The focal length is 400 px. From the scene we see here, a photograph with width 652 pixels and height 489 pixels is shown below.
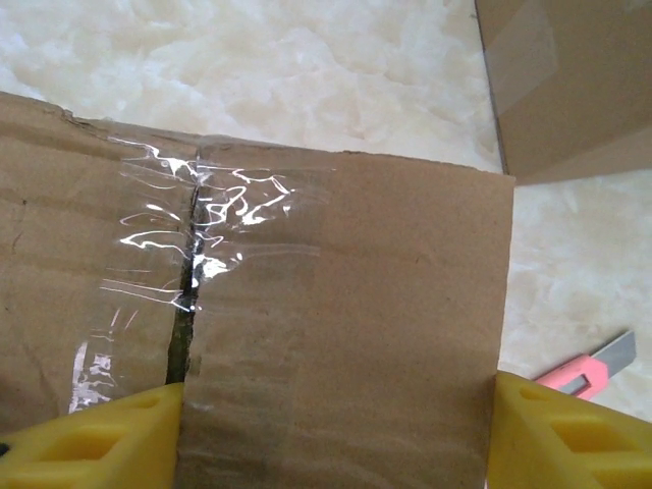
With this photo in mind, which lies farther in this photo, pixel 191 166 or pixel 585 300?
pixel 585 300

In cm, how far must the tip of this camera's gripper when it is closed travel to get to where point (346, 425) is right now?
1.1

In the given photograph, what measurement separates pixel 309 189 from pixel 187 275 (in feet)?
0.106

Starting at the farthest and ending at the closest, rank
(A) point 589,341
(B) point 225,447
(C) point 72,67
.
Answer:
(A) point 589,341, (C) point 72,67, (B) point 225,447

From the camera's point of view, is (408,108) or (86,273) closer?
(86,273)

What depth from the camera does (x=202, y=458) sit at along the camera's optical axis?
0.266ft

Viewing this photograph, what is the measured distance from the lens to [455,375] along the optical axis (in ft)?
0.281

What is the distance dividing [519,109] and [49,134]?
0.772 feet

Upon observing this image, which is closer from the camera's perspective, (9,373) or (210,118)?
(9,373)

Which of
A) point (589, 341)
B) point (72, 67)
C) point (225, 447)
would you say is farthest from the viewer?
point (589, 341)

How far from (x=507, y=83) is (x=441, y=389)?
0.724 ft

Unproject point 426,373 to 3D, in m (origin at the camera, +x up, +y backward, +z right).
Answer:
(-0.027, -0.085, 0.021)

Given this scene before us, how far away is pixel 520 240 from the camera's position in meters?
0.263

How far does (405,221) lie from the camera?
0.287 feet

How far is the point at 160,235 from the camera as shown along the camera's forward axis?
8.8cm

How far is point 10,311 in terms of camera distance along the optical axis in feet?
0.273

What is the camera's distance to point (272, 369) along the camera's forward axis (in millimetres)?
84

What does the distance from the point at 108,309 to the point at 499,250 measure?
0.282 feet

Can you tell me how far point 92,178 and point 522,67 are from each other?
22.9 centimetres

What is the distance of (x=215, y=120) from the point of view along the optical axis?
0.247 meters

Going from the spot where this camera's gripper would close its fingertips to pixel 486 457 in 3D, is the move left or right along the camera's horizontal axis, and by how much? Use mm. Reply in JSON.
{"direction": "right", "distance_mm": 30}

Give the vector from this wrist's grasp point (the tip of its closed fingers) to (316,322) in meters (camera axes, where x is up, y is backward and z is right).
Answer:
(0.020, 0.008, -0.003)

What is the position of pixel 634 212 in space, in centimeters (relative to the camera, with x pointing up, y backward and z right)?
(2.5, -27.1, 21.0)

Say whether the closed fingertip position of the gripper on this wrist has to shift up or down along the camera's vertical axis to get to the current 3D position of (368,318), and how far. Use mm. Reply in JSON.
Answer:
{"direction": "up", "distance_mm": 20}

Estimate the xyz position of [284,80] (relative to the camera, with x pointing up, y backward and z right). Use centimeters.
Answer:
(10.6, -25.2, -2.6)

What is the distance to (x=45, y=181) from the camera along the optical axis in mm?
86
